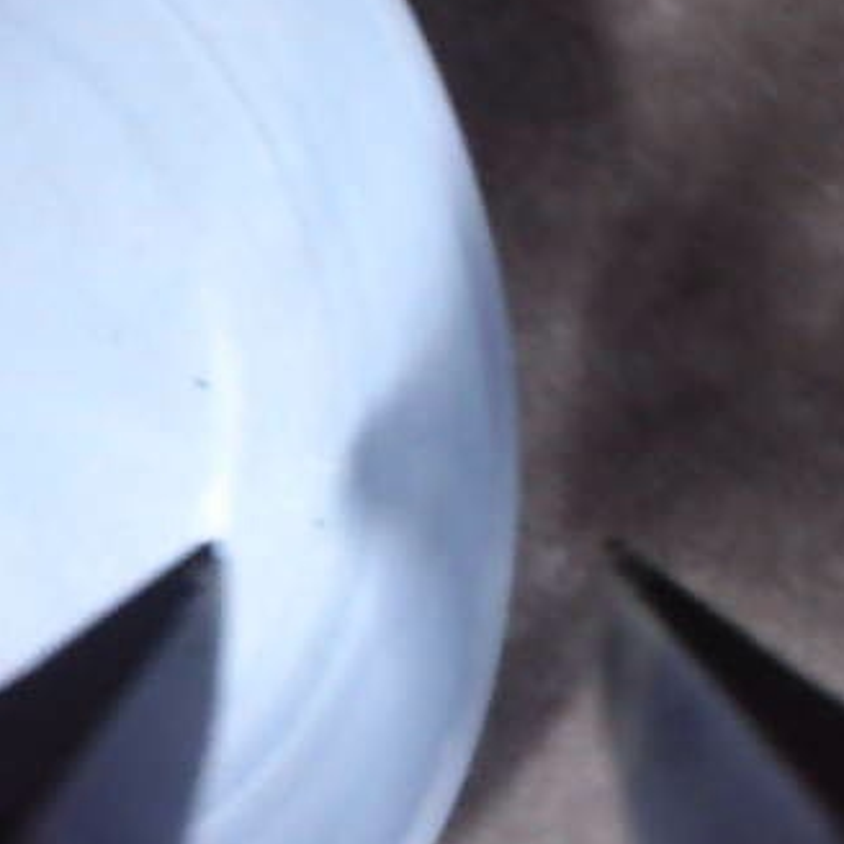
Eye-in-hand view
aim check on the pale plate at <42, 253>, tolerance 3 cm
no

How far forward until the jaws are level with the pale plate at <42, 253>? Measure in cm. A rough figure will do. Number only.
3

